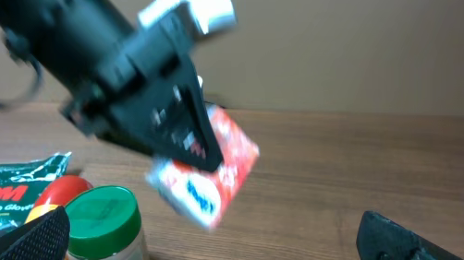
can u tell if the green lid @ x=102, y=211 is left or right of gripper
left
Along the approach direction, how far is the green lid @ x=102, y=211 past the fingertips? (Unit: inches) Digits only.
4.2
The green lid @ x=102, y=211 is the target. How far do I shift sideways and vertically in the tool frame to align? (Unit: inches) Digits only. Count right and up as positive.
[-3.4, -3.7]
